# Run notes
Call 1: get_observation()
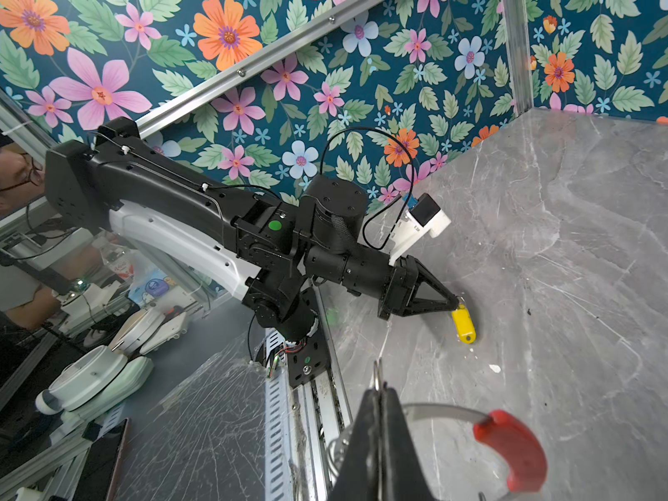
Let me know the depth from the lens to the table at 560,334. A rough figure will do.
Approximately 302mm
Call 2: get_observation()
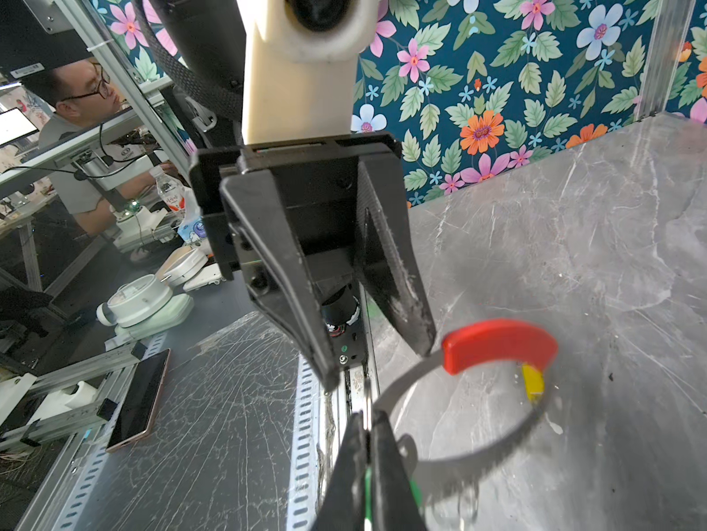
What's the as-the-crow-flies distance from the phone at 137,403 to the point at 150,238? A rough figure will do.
Approximately 762mm
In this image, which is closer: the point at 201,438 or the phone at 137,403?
The point at 201,438
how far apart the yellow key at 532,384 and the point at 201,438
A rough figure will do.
Approximately 473mm
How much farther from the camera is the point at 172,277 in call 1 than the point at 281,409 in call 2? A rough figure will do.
313mm
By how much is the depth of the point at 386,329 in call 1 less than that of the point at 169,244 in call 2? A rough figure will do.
743mm
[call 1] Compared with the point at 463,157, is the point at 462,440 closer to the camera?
Yes
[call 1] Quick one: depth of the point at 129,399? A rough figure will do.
Approximately 679mm
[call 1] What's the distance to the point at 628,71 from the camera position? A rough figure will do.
Approximately 457mm
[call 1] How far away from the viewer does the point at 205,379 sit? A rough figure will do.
Approximately 593mm
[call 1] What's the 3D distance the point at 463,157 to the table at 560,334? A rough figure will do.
Approximately 506mm
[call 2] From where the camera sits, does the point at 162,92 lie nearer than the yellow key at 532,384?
No
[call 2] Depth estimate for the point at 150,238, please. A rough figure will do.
Approximately 1139mm
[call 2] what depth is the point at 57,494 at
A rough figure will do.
Approximately 503mm
